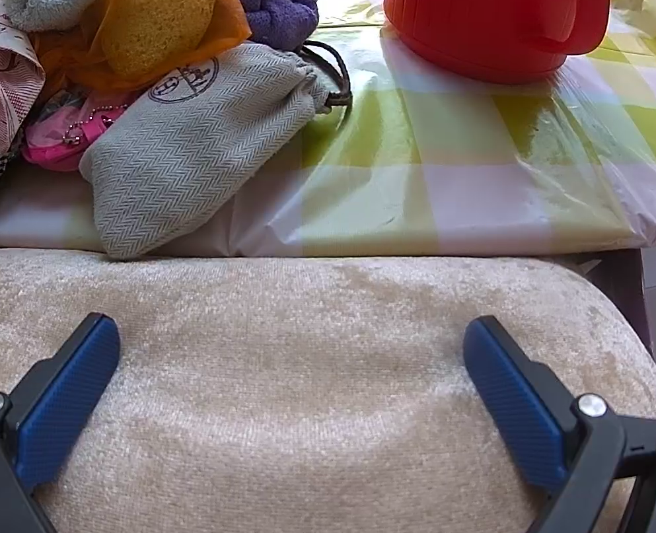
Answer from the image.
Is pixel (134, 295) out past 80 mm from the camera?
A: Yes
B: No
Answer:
A
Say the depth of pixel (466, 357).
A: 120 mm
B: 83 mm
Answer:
A
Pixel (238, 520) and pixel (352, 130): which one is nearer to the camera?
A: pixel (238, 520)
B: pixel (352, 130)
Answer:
A
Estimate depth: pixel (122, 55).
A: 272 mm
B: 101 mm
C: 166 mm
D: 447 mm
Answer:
C
